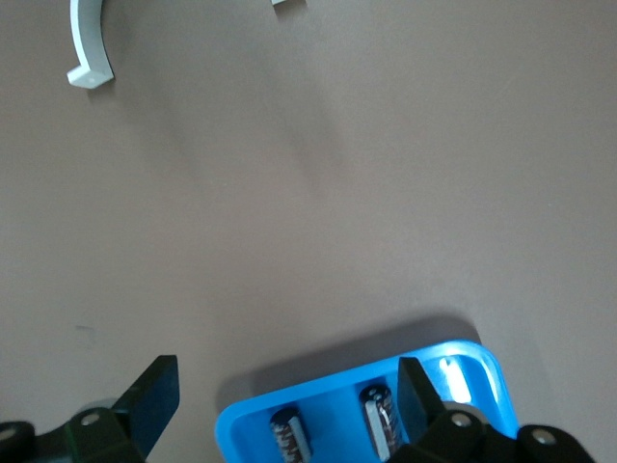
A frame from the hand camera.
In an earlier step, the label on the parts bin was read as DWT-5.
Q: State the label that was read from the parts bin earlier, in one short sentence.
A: The label on the parts bin was DWT-5.
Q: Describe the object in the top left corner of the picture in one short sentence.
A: It is a curved white piece with a squared-off end.
Q: If you measured from the camera, would the capacitors at [290, 434] or point [312, 26] be closer? Tell me briefly.
A: Closer: point [312, 26]
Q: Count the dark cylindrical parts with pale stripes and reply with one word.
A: Two
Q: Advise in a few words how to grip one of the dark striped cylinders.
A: Gently, around its sides
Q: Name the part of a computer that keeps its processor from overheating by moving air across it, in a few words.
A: The cooling fan
